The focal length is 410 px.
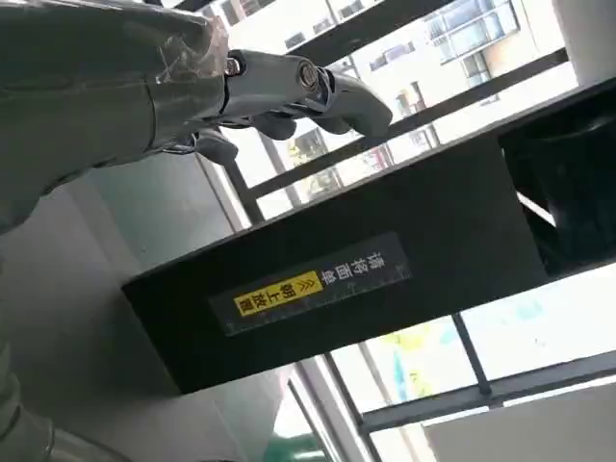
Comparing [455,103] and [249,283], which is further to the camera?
[455,103]

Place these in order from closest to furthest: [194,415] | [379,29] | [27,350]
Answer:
[27,350]
[194,415]
[379,29]

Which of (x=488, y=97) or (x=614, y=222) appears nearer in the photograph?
(x=614, y=222)

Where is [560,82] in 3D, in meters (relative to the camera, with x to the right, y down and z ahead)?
(1.241, -0.734, 2.081)

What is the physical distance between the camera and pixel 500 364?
2458 mm

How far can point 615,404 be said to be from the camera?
220.1 centimetres

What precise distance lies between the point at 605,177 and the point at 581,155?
0.026 meters

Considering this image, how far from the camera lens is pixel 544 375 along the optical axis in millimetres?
2355

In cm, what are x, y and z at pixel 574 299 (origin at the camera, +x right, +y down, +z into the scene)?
(146.0, 38.0, 232.5)

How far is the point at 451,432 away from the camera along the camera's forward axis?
2.426m

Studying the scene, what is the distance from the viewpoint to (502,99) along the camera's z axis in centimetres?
217.8

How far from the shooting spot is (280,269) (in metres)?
0.400

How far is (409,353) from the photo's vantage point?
268.3cm

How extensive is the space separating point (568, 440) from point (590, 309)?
0.720m

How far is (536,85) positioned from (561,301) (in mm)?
1178

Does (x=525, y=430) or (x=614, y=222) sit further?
(x=525, y=430)

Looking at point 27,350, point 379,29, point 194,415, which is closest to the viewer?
point 27,350

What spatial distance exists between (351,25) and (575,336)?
208.5 cm

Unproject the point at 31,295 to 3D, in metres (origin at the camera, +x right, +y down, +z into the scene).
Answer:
(-0.234, 0.055, 0.333)

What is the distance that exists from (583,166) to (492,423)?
2464 mm

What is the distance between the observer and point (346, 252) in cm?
38.6

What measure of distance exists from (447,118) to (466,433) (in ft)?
5.880

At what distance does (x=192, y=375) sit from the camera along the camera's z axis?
0.456 metres
